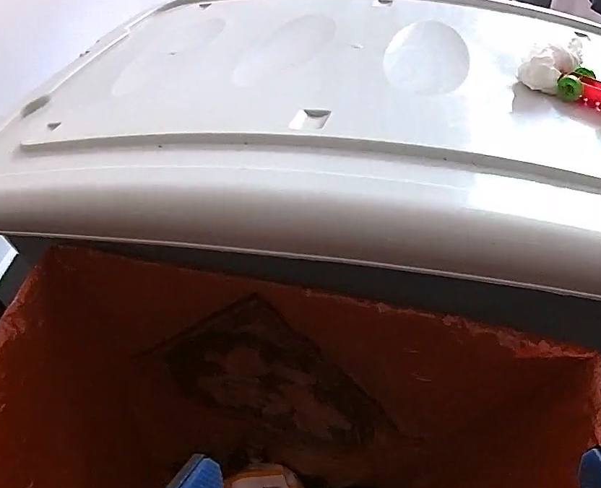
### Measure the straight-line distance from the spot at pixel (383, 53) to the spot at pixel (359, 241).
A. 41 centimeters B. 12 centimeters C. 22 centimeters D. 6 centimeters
C

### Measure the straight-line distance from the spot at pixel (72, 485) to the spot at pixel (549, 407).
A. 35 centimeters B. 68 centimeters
A

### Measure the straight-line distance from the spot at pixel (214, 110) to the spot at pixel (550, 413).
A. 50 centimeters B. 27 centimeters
B

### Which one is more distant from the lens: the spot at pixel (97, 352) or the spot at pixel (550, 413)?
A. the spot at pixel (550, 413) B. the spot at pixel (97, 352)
B

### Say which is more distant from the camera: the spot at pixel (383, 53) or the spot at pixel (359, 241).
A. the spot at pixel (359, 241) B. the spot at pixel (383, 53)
B

